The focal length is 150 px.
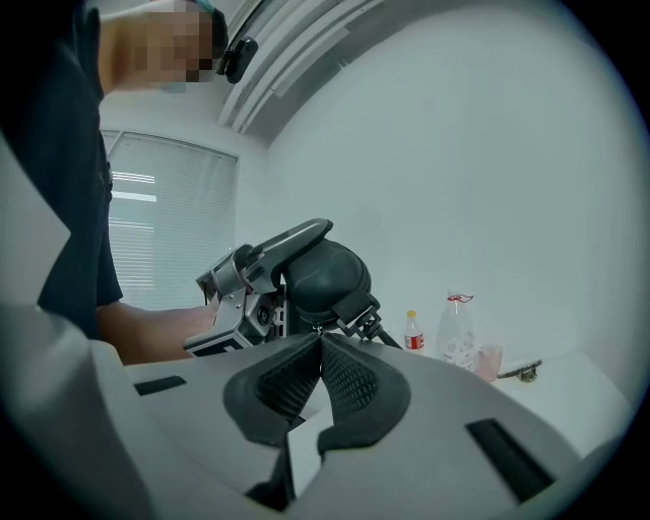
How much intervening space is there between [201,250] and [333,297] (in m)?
1.23

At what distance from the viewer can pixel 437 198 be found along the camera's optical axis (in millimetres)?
438

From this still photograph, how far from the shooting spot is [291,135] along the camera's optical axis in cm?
114.6

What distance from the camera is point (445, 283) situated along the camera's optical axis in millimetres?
419

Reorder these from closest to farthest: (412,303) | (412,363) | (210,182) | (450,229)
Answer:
(412,363) < (450,229) < (412,303) < (210,182)

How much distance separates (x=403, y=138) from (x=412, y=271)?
556mm

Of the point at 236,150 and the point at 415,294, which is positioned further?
the point at 236,150

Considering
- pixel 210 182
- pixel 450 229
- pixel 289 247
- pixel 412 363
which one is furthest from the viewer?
pixel 210 182

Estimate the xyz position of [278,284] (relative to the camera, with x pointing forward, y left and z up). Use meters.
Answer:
(0.178, 0.054, -0.032)

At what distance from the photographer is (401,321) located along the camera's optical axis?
506 millimetres

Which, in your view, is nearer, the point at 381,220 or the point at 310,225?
the point at 310,225

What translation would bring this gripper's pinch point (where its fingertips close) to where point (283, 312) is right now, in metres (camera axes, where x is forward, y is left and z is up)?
(0.067, 0.041, -0.011)

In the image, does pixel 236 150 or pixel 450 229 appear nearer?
pixel 450 229

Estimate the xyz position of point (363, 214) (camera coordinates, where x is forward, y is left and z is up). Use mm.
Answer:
(643, -171, 189)

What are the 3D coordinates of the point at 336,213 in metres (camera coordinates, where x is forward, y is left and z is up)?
(0.742, -0.064, 0.221)

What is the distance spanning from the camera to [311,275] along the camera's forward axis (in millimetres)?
144

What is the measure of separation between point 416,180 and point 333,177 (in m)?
0.44

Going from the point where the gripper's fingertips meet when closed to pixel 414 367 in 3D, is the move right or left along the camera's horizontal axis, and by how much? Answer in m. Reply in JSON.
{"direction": "right", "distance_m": 0.053}

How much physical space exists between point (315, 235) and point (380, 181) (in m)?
0.58

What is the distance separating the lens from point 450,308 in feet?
1.10

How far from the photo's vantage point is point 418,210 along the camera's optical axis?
48.3cm

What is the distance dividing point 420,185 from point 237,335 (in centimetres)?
65.3

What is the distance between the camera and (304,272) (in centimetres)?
15.0

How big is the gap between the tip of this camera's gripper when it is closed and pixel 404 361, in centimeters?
6.4

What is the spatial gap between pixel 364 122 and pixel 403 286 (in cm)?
84.3

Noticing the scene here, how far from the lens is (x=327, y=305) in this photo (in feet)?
0.47

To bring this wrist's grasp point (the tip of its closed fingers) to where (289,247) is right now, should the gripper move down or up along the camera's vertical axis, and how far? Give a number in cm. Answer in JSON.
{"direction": "up", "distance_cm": 6.5}
